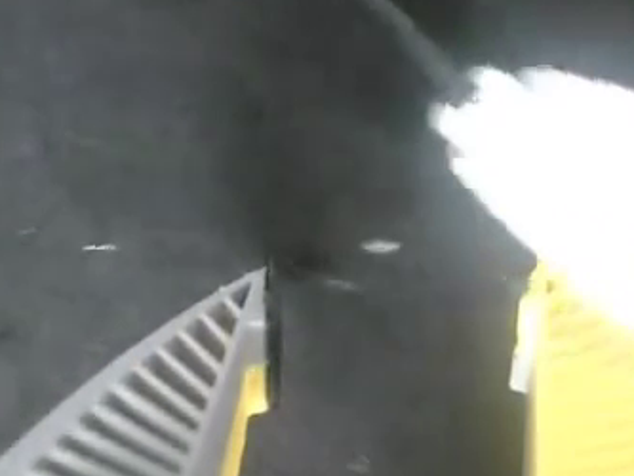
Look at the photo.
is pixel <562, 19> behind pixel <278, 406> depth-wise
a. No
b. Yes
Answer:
a.
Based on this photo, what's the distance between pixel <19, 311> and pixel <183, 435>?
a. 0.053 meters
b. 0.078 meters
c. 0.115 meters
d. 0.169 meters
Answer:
a.
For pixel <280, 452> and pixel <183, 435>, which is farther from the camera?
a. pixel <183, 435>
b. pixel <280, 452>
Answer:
b.
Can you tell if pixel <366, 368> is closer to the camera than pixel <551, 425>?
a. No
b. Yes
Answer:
a.
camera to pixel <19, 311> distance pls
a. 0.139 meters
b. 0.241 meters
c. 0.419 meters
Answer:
a.
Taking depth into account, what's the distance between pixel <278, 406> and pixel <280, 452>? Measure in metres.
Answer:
0.009 meters.
